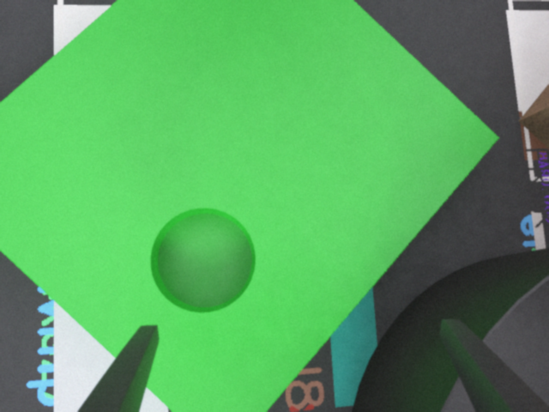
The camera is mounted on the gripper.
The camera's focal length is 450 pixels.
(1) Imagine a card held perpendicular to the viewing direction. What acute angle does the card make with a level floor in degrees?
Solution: 10
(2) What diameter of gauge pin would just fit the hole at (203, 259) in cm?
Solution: 4.8
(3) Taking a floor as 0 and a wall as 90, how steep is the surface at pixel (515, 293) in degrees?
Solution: 86
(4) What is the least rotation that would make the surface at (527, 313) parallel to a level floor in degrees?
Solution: 0
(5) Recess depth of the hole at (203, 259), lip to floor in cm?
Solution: 2.5
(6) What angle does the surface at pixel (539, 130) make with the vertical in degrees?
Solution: 0
